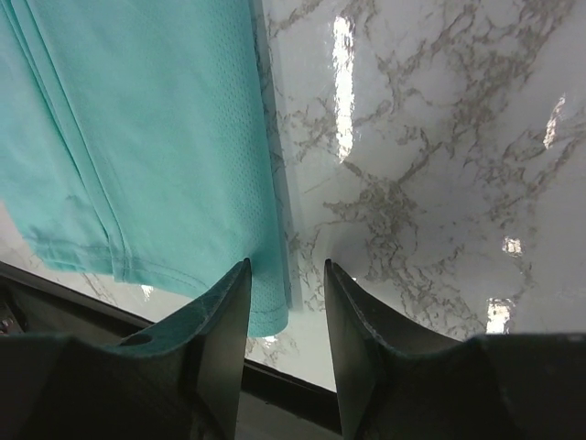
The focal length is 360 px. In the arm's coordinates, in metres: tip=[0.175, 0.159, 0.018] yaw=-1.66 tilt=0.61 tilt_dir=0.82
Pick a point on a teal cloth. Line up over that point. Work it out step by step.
Teal cloth: pixel (135, 167)
Where the gripper would land: (299, 257)
Error right in the image: about -0.088 m
Error up in the image: about 0.028 m
Image right, in the arm's axes = (cos(yaw), sin(yaw)) = (cos(-1.66), sin(-1.66)) = (-0.089, -0.996)
Image up, in the arm's axes = (-sin(yaw), cos(yaw)) = (0.996, -0.089)
Move = error right * image right + error up * image up = -0.088 * (-0.089, -0.996) + 0.028 * (0.996, -0.089) = (0.036, 0.085) m
New position = tip + move = (0.175, 0.159) + (0.036, 0.085) = (0.211, 0.244) m
Distance to move = sqrt(0.036^2 + 0.085^2) = 0.092 m
Lined up before moving (within 0.02 m)? 0.092 >= 0.02, so no
